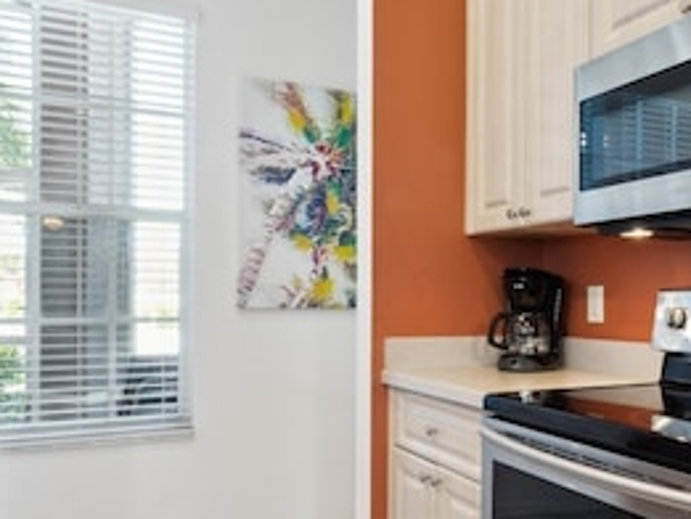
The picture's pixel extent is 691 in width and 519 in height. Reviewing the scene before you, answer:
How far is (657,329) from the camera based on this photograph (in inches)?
76.2

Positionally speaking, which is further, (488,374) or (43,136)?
(43,136)

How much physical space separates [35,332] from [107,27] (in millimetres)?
1281

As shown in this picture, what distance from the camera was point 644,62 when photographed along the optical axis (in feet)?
5.62

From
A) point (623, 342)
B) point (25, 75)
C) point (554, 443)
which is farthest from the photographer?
point (25, 75)

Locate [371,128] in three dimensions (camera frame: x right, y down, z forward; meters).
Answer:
(0.10, -0.41, 2.45)

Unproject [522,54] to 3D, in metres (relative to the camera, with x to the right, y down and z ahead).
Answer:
(0.54, -0.61, 2.27)

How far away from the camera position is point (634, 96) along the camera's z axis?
1.76 m

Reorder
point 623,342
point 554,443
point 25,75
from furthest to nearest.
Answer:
point 25,75 → point 623,342 → point 554,443

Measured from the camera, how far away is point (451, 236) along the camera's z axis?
8.29ft

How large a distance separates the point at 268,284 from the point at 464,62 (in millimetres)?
1407

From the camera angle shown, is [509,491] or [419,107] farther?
[419,107]

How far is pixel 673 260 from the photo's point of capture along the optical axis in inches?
80.5

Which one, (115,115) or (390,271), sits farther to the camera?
(115,115)

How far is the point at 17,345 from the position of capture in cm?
322

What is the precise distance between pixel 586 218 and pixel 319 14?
7.05 feet

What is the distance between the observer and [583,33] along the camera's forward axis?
200cm

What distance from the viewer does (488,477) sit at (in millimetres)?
1750

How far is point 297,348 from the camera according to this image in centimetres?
356

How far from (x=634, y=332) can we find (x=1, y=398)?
2.43 meters

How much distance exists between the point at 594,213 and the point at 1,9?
2521 millimetres

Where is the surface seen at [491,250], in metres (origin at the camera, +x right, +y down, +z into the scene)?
(0.51, -0.03, 2.58)

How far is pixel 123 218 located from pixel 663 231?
228 centimetres
